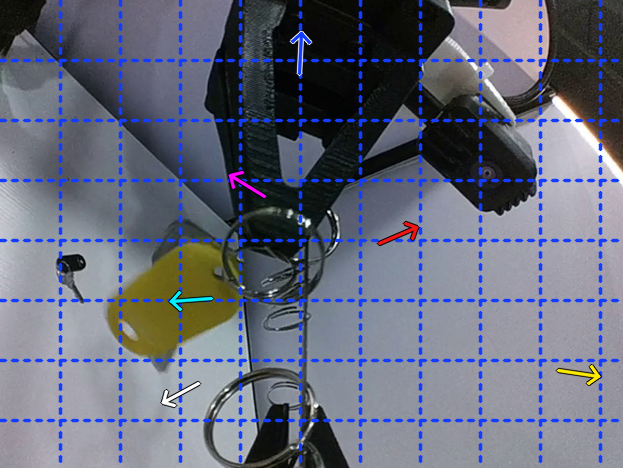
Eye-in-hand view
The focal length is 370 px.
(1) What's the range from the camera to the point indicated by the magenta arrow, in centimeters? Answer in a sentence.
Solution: Along the camera's viewing axis, the point indicated by the magenta arrow is 9.7 centimeters out.
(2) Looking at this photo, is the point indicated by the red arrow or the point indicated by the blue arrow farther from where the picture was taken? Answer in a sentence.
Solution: Of the two, the point indicated by the red arrow and the point indicated by the blue arrow, the farther is the point indicated by the red arrow.
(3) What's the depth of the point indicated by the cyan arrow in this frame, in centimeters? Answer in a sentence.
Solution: By my estimate, the point indicated by the cyan arrow is 8.8 centimeters from the camera.
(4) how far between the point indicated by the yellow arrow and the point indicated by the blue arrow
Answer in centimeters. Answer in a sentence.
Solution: The distance from the point indicated by the yellow arrow to the point indicated by the blue arrow is 74.2 centimeters.
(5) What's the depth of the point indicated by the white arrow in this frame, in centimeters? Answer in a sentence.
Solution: The point indicated by the white arrow lies at roughly 46.6 centimeters from the camera.
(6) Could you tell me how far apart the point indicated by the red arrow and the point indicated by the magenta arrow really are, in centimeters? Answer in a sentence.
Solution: The segment joining the point indicated by the red arrow and the point indicated by the magenta arrow has a length of 77.4 centimeters.
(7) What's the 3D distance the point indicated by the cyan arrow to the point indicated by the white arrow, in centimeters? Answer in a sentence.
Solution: Measured point to point, the point indicated by the cyan arrow and the point indicated by the white arrow are 47.6 centimeters apart.
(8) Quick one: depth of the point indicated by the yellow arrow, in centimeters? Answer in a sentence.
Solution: The point indicated by the yellow arrow sits 50.3 centimeters from the camera.
